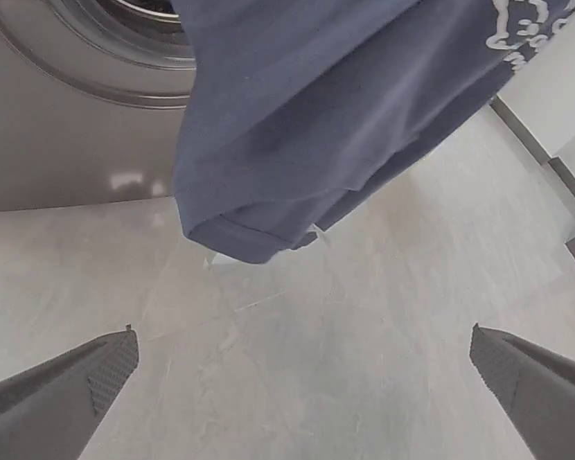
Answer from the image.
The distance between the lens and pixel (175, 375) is 50 cm.
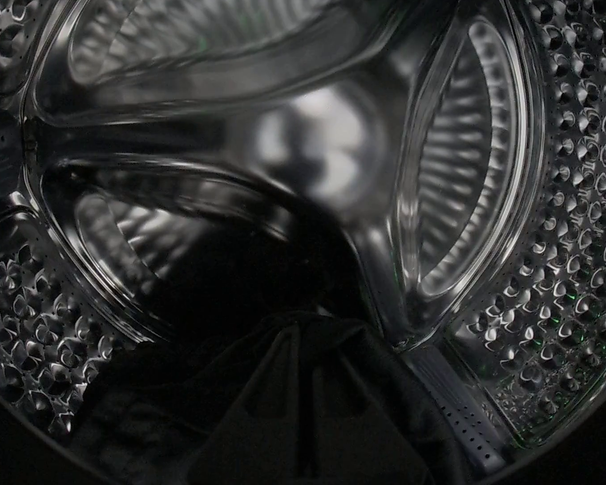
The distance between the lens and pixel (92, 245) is 14 cm.
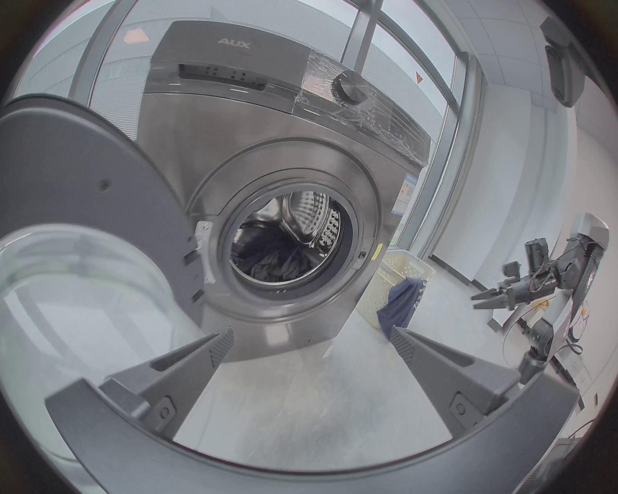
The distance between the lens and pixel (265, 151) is 22 cm.
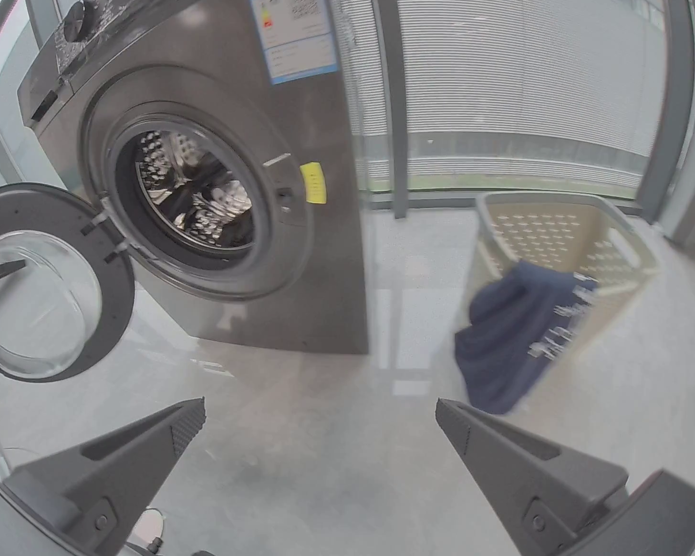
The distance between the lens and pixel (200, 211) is 65 cm.
